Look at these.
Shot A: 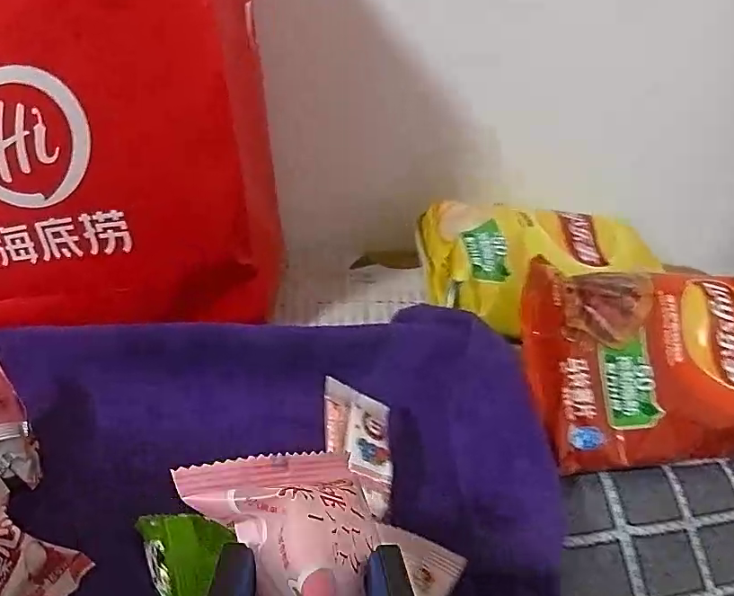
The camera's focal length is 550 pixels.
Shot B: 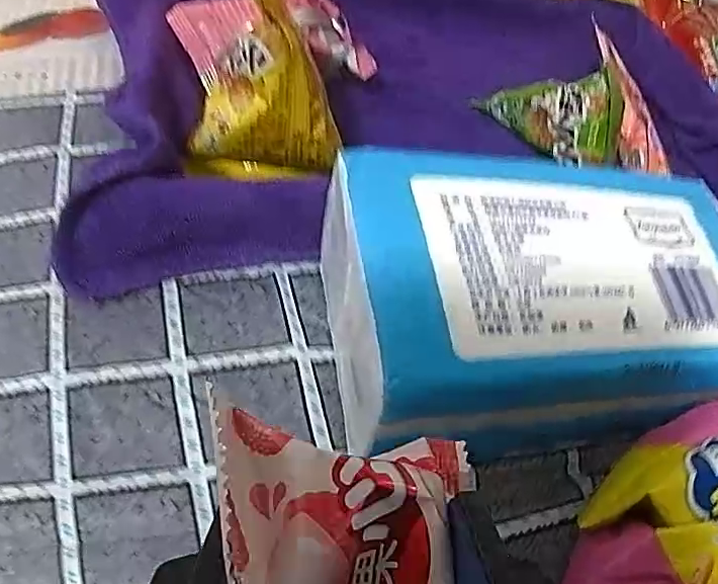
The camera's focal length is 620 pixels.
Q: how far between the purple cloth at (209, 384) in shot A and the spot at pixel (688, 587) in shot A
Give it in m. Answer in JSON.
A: {"answer_m": 0.264}
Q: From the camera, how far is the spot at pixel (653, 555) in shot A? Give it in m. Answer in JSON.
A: {"answer_m": 0.211}
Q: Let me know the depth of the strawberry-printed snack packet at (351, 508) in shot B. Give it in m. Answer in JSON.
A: {"answer_m": 0.103}
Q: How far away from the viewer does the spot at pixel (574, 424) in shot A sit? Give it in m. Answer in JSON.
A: {"answer_m": 0.240}
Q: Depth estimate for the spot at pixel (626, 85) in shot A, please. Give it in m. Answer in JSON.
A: {"answer_m": 0.371}
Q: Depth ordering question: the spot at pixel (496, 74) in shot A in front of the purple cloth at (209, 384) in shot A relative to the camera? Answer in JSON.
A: {"answer": false}
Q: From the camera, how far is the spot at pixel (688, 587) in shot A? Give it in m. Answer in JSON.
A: {"answer_m": 0.196}
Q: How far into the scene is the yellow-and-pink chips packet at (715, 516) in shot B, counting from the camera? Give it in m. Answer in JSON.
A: {"answer_m": 0.143}
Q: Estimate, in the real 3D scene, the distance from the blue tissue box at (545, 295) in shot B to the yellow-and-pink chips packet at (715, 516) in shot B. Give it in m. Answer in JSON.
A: {"answer_m": 0.080}
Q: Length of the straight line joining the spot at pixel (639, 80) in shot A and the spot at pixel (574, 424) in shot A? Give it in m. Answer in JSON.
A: {"answer_m": 0.286}
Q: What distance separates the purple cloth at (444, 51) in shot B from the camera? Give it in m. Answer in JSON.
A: {"answer_m": 0.354}
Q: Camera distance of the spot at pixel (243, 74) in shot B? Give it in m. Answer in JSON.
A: {"answer_m": 0.219}
